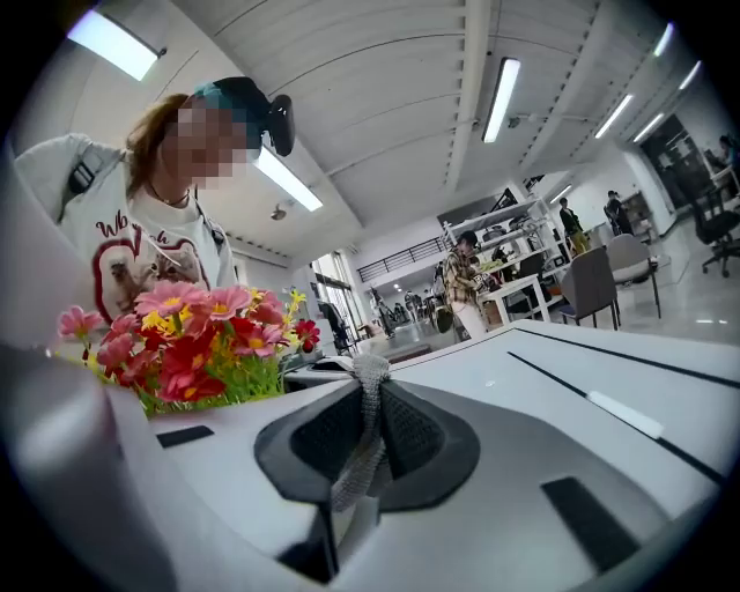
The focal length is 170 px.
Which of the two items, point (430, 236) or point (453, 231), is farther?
point (430, 236)

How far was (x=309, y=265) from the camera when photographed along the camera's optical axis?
4.955 m

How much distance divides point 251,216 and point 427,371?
118.86 inches

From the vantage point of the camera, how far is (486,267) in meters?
2.469

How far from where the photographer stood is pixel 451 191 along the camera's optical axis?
3.053 m

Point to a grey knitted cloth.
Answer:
(361, 445)

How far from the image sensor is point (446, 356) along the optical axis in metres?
0.364

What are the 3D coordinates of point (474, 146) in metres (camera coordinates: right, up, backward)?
(1.659, 2.413, -2.084)

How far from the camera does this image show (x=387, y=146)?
1.881m

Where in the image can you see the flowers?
(186,341)

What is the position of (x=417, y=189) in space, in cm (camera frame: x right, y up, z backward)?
(87.5, 203.2, -301.0)

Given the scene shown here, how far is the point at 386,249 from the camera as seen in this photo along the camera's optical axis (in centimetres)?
542.1

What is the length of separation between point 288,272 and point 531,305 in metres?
4.543

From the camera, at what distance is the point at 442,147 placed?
208.3 cm

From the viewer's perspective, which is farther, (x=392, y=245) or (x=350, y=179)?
(x=392, y=245)

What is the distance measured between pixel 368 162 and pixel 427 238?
3477mm

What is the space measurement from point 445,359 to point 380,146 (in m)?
2.569

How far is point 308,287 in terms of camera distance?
4551mm

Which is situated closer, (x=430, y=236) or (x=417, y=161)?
(x=417, y=161)
